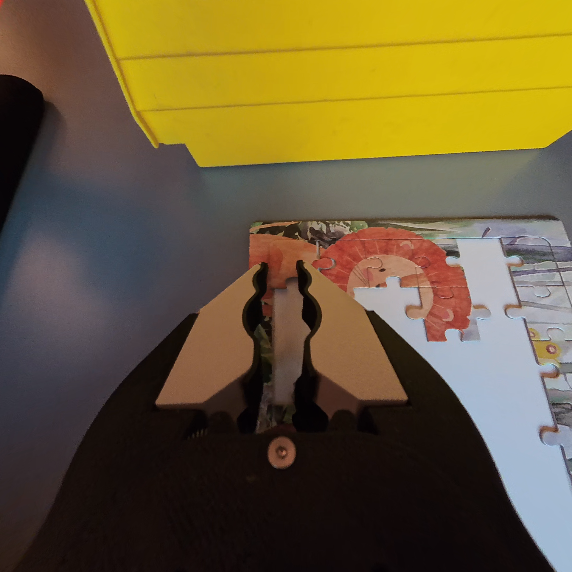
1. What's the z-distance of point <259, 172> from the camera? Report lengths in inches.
Looks like 7.1 inches.
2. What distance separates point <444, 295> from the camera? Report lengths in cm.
Close to 15.3 centimeters.
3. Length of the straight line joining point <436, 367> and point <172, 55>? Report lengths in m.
They're about 0.205 meters apart.
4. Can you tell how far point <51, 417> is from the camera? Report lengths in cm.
Roughly 13.6 centimeters.
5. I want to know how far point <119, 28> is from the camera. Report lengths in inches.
It's 3.7 inches away.
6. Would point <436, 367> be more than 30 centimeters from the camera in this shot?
nope
